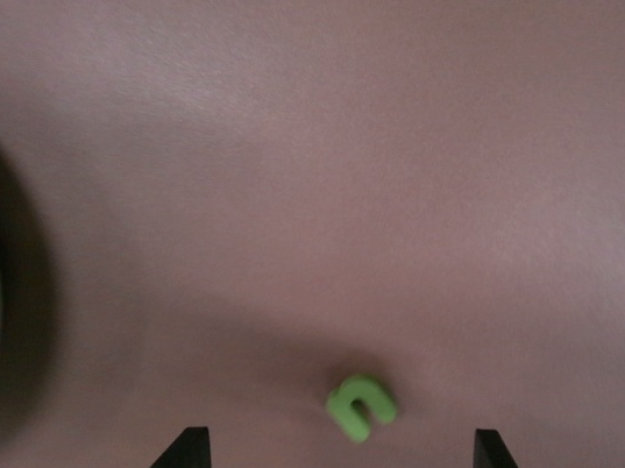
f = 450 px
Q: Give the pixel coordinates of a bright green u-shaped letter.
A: (x=349, y=410)
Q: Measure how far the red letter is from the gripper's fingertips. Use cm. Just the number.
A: Not found
